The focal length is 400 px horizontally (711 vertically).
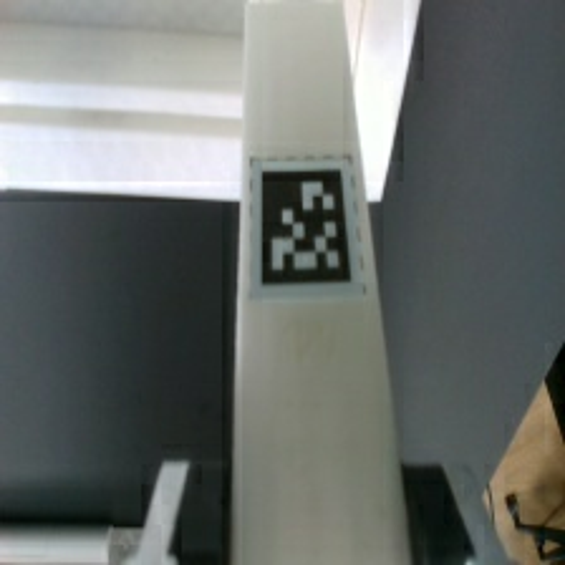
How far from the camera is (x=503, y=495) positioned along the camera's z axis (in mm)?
2092

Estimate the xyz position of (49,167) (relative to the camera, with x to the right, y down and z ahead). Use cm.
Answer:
(-10.5, -2.7, 17.7)

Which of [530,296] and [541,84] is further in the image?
[530,296]

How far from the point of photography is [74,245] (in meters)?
0.24

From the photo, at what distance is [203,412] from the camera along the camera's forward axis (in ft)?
1.06

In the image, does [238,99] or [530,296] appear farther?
[530,296]

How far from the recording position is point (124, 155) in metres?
0.18

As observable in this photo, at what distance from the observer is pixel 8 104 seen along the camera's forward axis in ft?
0.55

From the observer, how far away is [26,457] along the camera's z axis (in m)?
0.34

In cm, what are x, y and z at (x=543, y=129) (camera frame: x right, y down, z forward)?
(14.0, -4.5, 21.7)

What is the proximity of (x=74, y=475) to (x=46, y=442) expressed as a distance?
35mm

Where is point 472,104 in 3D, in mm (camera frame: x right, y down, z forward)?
(97, -51, 208)

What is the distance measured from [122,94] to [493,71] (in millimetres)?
176

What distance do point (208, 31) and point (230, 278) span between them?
9.8cm

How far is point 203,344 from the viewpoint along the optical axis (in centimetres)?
28.5

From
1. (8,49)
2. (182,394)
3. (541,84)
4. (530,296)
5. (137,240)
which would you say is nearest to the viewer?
(8,49)

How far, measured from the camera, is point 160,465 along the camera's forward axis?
357 mm

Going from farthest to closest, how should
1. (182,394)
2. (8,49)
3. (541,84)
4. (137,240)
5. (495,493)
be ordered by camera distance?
(495,493), (182,394), (137,240), (541,84), (8,49)

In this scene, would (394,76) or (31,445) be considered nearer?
(394,76)

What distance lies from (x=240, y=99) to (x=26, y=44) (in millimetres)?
90

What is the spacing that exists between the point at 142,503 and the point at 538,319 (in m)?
0.35

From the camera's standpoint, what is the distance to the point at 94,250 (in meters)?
0.24

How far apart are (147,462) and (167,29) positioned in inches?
9.54
